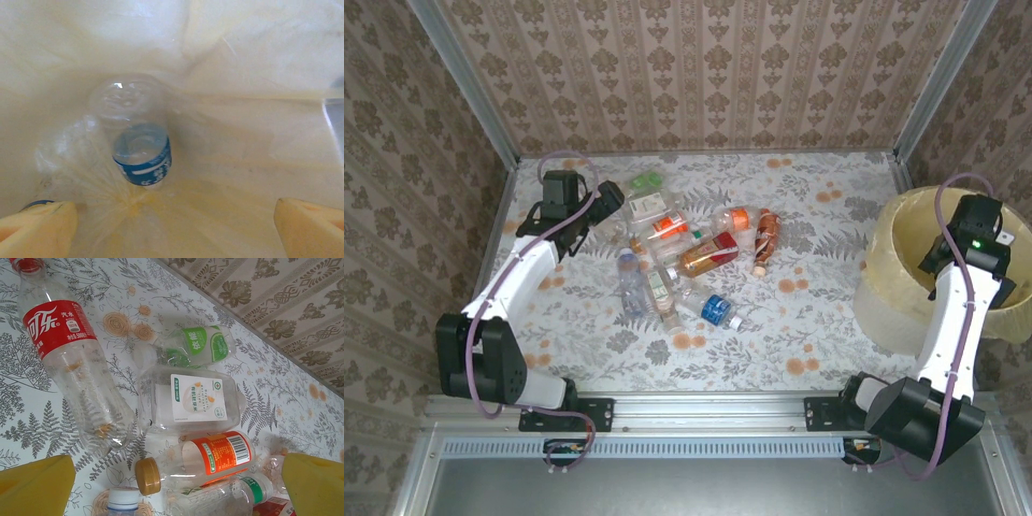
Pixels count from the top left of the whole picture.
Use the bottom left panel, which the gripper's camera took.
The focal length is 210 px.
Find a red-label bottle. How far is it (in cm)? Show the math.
Location: (59, 360)
Opposite edges: (43, 364), (96, 338)
Span in pixels = √((96 - 43)² + (364 - 338)²) = 59 px
Actual span ≈ 5.9 cm
Depth = focal length × actual span / span in pixels = 210 × 5.9 / 59 = 21.0 cm
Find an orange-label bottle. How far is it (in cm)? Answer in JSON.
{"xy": [212, 458], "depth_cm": 25.6}
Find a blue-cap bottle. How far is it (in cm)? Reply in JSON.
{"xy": [122, 499], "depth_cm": 21.0}
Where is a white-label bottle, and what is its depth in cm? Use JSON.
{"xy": [188, 400], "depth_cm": 26.9}
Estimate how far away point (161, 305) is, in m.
0.352
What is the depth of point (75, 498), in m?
0.226
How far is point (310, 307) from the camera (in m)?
0.410
